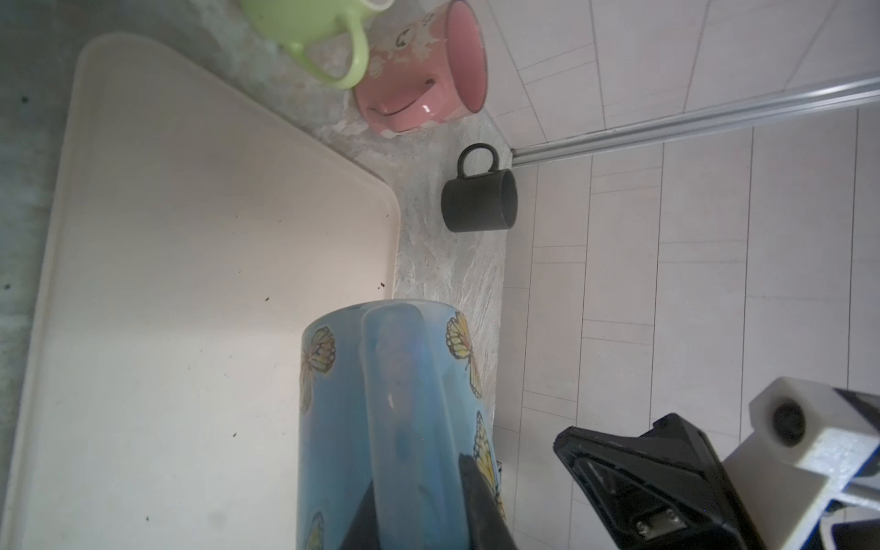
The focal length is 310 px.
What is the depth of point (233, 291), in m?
0.235
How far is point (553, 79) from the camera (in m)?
0.559
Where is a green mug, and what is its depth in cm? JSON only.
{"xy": [298, 24], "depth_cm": 22.4}
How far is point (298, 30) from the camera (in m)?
0.230
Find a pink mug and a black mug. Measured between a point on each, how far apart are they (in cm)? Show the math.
Pink mug: pixel (423, 85), depth ≈ 28.3 cm
Black mug: pixel (478, 199), depth ≈ 45.3 cm
Difference across the image ≈ 9.5 cm
Depth difference = 45.3 - 28.3 = 17.0 cm
Distance = √(difference across the image² + depth difference²) = √(9.5² + 17.0²) = 19.5 cm
